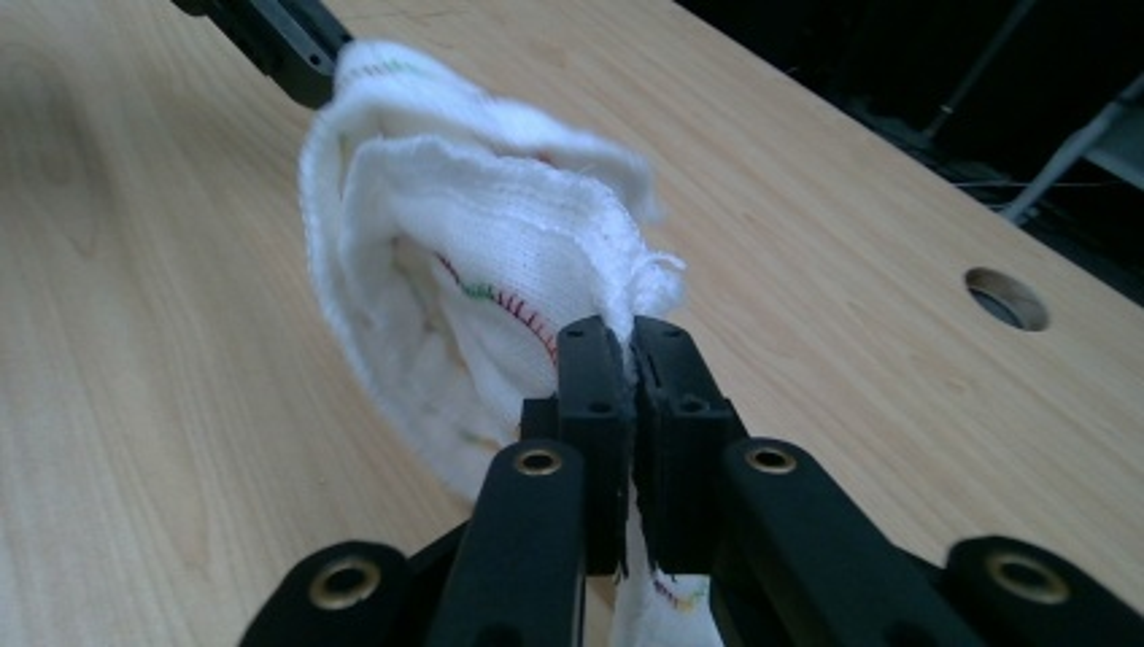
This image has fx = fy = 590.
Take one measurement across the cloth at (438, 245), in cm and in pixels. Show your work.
Real span: about 8.5 cm
Edge pixels: (341, 339), (563, 126)
Apparent span = sqrt((563 - 341)^2 + (339 - 126)^2) = 308 px
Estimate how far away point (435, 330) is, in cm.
16.8
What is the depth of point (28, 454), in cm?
17.8
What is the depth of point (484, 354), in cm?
15.8
